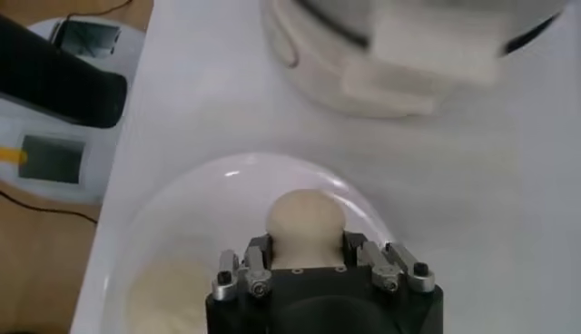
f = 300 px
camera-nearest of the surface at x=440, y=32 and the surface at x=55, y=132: The surface at x=440, y=32
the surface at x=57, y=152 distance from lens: 0.811 metres
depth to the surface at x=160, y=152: 0.353 metres
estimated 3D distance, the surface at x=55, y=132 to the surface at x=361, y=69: 0.912 metres
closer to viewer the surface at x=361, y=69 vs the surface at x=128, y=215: The surface at x=361, y=69
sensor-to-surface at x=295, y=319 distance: 0.126 metres
